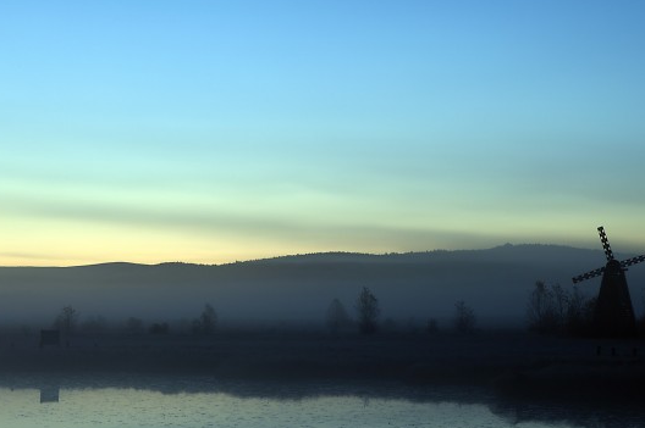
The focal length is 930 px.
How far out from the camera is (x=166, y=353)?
7671cm

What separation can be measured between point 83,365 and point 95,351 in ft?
18.4

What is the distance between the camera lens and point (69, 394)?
175 feet

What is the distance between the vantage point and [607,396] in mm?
48449

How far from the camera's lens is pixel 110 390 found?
183 feet

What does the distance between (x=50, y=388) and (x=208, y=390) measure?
9797mm

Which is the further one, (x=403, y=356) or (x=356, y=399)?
(x=403, y=356)

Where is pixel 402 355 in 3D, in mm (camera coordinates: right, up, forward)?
(6142, -10893, 71041)

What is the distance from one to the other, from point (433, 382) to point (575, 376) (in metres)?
9.44

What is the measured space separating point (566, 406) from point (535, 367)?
13363mm

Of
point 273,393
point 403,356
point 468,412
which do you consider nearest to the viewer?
point 468,412

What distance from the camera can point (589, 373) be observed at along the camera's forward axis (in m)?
52.8

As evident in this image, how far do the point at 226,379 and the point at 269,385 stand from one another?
561 centimetres

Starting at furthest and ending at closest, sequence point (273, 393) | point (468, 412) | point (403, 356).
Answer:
point (403, 356) > point (273, 393) > point (468, 412)

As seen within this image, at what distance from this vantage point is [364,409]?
1776 inches

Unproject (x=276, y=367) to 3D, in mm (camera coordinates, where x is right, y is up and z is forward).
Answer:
(-3310, -11170, 67308)

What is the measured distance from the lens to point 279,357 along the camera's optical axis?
7088 centimetres

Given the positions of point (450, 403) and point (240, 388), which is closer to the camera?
point (450, 403)

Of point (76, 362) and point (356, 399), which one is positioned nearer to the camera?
point (356, 399)

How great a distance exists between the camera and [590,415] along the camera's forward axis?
41.9 m

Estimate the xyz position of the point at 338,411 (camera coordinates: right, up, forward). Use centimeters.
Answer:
(79, -941, 4399)

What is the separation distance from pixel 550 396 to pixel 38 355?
45606 millimetres

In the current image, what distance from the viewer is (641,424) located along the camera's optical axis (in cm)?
3850
